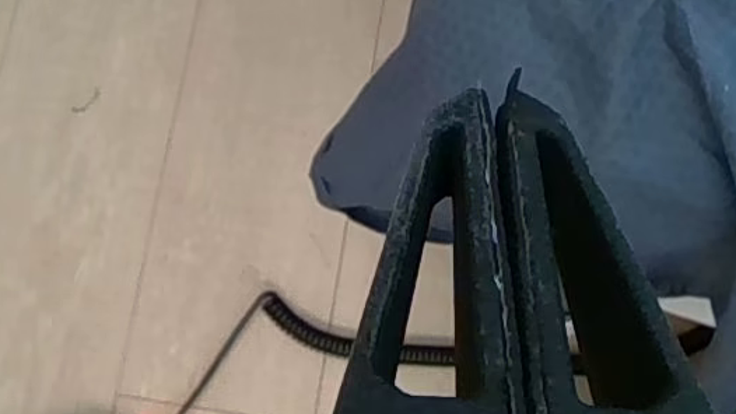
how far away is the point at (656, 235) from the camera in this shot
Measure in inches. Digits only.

16.5

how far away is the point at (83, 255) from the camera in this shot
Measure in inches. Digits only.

37.1

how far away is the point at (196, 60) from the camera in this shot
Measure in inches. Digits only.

38.2

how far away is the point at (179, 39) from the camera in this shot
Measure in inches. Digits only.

38.4

